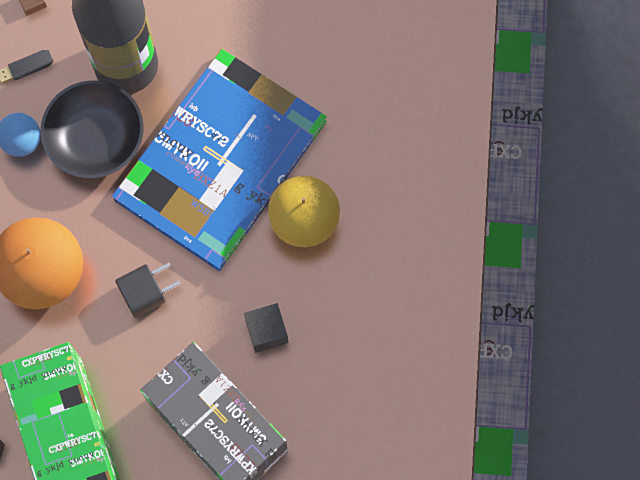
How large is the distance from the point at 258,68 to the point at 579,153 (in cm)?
41.2

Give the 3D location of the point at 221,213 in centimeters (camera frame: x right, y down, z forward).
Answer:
(-8.8, -2.4, 147.6)

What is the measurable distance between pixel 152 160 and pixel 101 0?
0.625 feet

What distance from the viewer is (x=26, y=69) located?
151.9cm

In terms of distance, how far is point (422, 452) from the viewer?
1435 mm

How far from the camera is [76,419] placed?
1.36 metres

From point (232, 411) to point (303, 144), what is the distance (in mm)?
265

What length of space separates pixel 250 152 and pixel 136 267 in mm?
146

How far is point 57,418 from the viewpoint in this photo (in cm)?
136.5

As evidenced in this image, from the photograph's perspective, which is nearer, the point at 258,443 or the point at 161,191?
the point at 258,443

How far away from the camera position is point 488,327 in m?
2.08

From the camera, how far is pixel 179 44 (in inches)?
60.38

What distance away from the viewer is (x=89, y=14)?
1368 millimetres

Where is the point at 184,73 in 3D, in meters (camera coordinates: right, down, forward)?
(-0.125, -0.154, 1.526)

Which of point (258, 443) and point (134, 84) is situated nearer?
point (258, 443)

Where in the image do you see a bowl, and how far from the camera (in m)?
(92, 129), 1.508 m

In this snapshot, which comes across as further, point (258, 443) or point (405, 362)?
point (405, 362)

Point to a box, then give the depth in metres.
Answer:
(214, 417), 1.371 metres

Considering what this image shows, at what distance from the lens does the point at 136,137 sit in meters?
1.49
